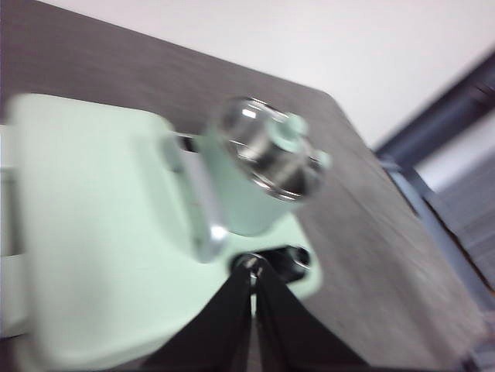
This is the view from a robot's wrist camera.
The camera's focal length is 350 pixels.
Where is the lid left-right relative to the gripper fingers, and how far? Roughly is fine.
13 mm to the right
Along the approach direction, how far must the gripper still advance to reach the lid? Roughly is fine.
301 mm
